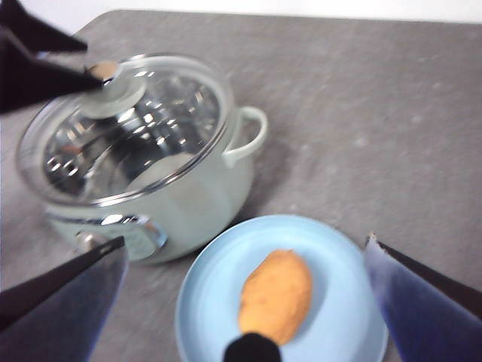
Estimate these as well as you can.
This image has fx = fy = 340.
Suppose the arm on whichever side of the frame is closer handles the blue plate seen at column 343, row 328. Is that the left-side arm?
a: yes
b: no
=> b
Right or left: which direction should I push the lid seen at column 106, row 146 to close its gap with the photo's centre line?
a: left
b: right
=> b
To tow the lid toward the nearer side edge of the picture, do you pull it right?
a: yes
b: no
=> b
